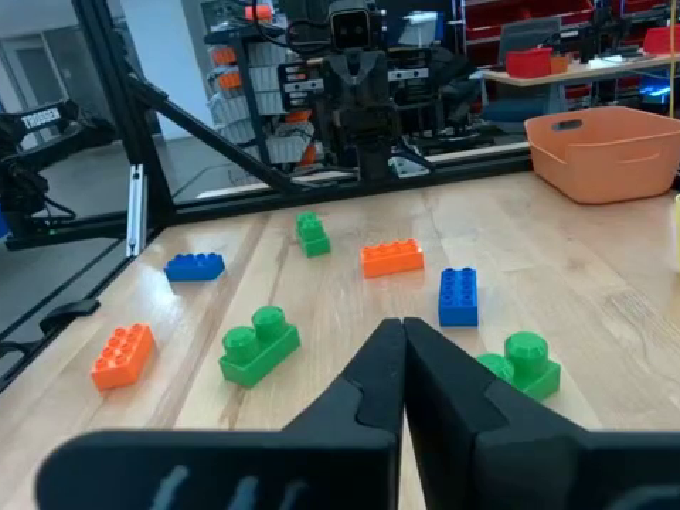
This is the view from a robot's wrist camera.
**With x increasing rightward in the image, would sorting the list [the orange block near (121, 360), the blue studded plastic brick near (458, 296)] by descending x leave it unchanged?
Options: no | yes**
no

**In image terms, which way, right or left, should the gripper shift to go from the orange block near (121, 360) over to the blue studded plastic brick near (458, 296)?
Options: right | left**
right

